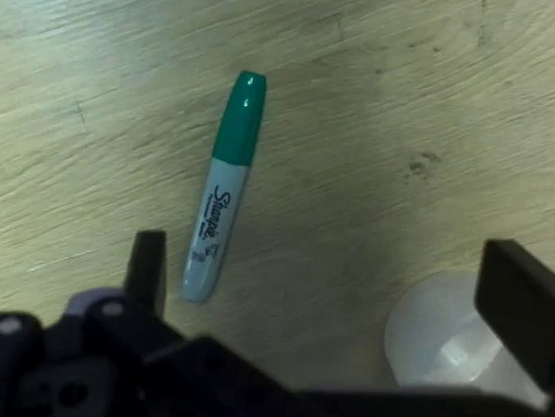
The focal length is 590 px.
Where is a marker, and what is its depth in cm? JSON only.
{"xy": [240, 119], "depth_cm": 33.2}
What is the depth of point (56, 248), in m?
0.36
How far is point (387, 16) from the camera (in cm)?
34.3
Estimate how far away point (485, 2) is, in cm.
34.6
